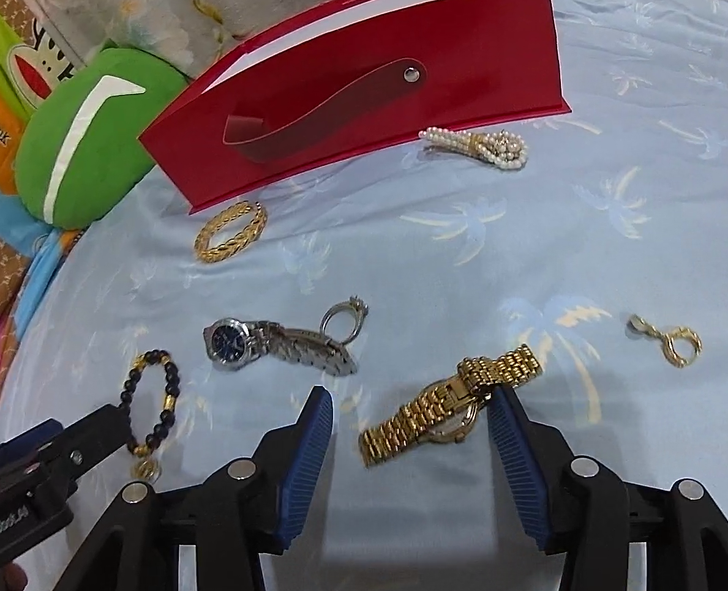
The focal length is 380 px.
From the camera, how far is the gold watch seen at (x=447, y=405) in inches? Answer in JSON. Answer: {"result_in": 4.8}
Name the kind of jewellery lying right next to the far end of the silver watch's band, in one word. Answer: Ring
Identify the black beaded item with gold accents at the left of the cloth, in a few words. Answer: A beaded bracelet
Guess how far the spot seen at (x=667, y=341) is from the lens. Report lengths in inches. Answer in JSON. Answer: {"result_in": 4.0}
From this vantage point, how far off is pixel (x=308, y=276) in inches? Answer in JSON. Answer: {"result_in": 7.7}
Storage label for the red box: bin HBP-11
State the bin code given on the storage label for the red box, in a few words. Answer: Bin HBP-11
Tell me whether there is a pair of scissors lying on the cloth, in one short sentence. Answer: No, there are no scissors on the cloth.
